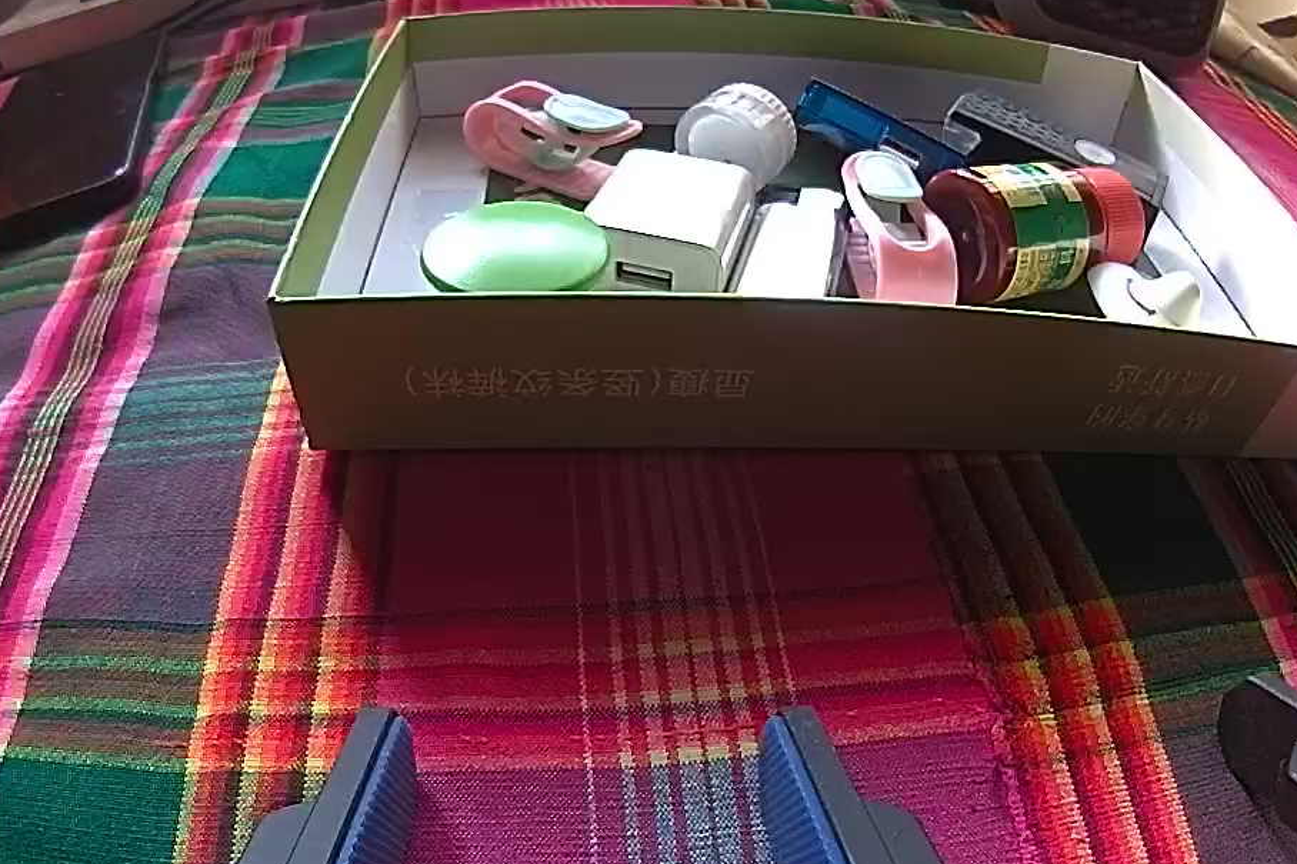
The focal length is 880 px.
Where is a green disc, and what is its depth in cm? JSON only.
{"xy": [516, 252], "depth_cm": 14.6}
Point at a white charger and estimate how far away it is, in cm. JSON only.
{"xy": [670, 219], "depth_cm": 17.2}
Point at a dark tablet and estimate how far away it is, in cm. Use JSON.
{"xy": [56, 144], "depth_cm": 25.0}
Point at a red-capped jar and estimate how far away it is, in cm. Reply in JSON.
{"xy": [1034, 233], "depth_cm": 16.7}
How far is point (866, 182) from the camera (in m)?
0.185
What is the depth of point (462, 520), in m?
0.155
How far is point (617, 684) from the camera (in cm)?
13.4
